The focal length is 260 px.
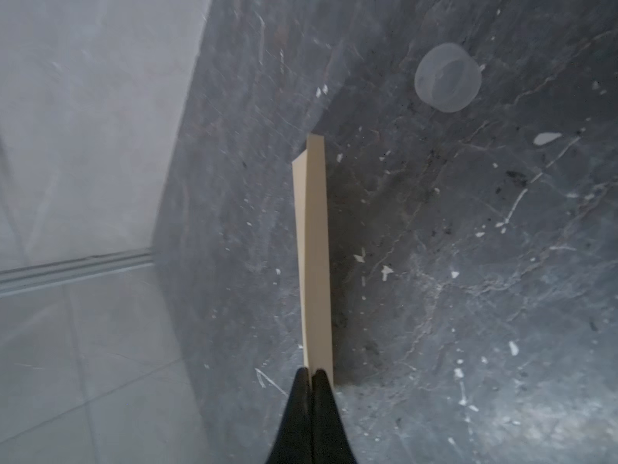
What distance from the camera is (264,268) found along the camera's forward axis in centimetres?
30.4

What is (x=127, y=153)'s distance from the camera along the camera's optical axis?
18.21 inches

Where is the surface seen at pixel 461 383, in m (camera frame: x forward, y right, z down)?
(0.161, 0.096, 0.089)

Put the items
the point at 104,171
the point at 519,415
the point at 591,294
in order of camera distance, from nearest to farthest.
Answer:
the point at 591,294
the point at 519,415
the point at 104,171

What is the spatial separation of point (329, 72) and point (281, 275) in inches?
7.30

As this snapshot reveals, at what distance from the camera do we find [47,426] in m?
0.516

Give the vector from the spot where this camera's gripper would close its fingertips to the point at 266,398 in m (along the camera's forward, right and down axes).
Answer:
(0.250, -0.056, 0.155)

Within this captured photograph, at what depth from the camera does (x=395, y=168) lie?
17.3 centimetres

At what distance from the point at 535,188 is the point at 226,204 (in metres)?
0.317

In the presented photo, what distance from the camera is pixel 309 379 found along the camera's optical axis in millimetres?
86

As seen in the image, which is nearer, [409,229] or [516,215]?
[516,215]

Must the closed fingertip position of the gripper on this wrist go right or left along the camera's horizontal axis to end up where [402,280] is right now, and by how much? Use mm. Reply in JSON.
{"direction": "right", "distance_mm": 65}

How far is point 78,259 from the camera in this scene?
65.2 centimetres

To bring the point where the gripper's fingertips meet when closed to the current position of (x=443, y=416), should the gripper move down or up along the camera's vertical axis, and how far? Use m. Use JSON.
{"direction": "down", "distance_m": 0.065}

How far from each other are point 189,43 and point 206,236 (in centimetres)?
25.6

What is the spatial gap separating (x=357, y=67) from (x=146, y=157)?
1.483 feet

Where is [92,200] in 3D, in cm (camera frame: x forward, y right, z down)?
(51.9, -42.5, -5.8)

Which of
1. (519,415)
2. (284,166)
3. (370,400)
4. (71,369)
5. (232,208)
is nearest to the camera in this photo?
(519,415)

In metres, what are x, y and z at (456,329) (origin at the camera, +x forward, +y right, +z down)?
(0.159, 0.092, 0.056)

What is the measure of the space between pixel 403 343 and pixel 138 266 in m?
0.778

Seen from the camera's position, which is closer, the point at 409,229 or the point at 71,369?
the point at 409,229

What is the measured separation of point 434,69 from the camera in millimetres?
148

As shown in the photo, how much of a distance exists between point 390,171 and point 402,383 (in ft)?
0.479

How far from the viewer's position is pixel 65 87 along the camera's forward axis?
0.344 metres

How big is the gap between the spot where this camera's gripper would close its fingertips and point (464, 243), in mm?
115

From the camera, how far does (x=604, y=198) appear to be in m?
0.109

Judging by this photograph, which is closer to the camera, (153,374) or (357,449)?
(357,449)
